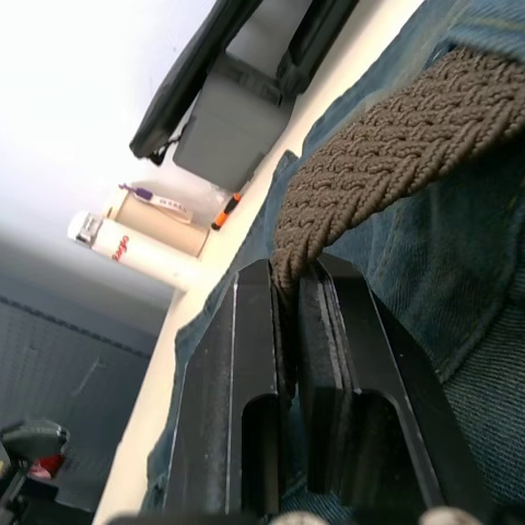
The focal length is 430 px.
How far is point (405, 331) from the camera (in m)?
0.066
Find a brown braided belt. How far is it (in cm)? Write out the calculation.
Pixel: (415, 143)
Edges: (274, 238), (521, 65)
Size in the image = sqrt((521 - 274)^2 + (238 - 65)^2) = 302 px
Real size ≈ 4.9 cm
Distance from the camera = focal length * real size / size in the image = 430 * 4.9 / 302 = 7.0 cm
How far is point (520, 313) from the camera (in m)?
0.083
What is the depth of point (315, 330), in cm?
6.6
